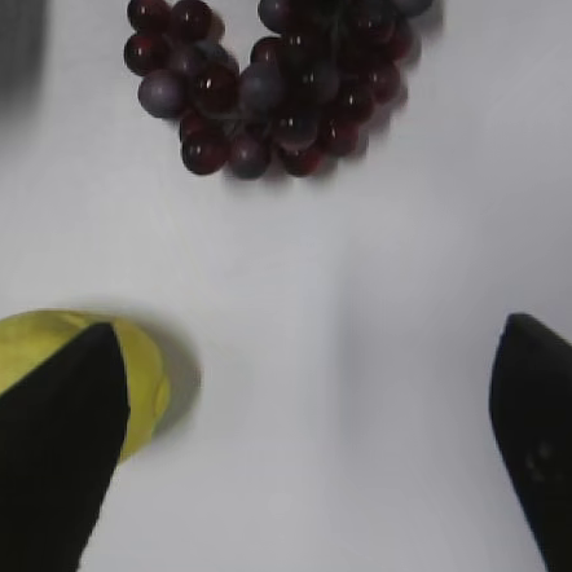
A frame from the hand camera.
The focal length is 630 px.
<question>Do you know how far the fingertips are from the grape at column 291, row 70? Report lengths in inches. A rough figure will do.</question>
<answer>approx. 6 in</answer>
